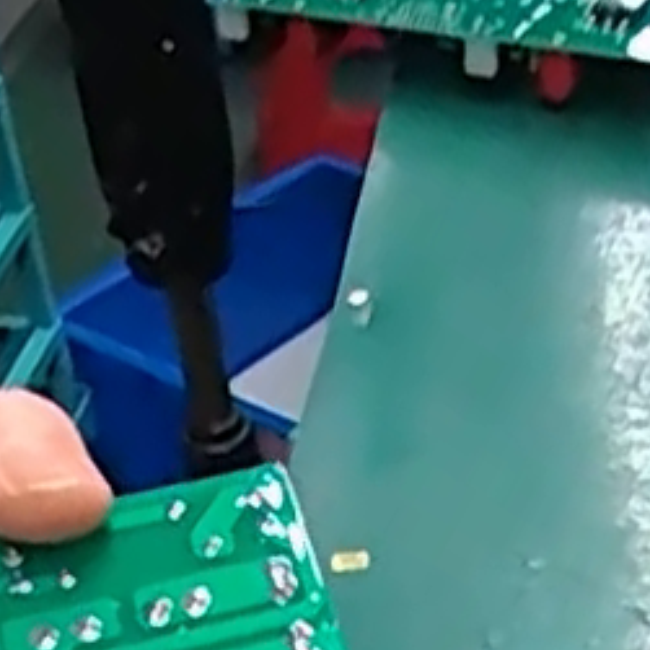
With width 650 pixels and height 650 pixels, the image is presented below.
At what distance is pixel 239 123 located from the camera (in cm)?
57.4

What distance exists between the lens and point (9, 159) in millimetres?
1456

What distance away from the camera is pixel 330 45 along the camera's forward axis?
21.34 inches

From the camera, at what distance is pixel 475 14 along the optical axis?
1.717 feet

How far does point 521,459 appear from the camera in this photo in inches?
14.20

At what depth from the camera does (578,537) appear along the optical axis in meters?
0.330

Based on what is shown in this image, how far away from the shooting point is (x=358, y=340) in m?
0.417

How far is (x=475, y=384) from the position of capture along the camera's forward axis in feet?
1.249

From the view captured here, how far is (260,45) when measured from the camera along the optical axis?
1.847 feet
